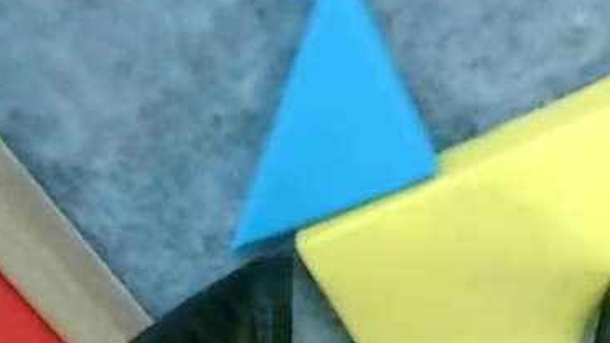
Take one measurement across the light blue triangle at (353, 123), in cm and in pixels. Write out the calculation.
Physical size ≈ 2.3 cm
Edge pixels: (282, 98), (434, 152)
Apparent size = √((434 - 282)² + (152 - 98)²) = 161 px
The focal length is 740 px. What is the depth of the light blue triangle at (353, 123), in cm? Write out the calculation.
Distance = focal length · physical size / apparent size = 740 · 2.3 / 161 = 10.6 cm
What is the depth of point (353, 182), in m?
0.108
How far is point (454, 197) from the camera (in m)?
0.105
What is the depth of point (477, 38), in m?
0.108
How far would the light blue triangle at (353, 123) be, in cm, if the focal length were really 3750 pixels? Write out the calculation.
Distance = focal length · physical size / apparent size = 3750 · 2.3 / 161 = 53.6 cm
